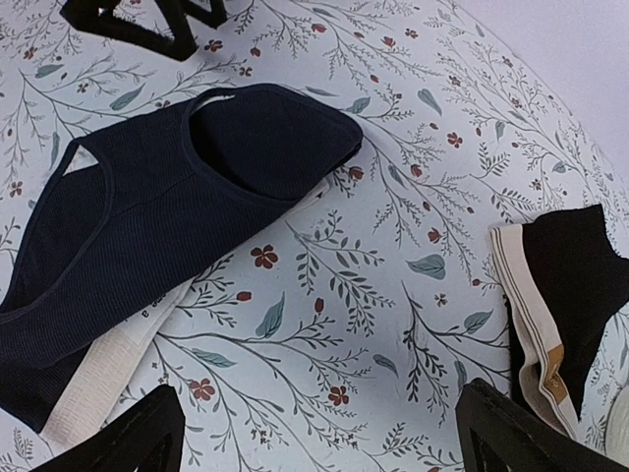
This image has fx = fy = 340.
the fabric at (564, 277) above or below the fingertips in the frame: above
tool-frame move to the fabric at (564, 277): right: 0.234 m, down: 0.059 m and forward: 0.149 m
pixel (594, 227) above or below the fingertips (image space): above
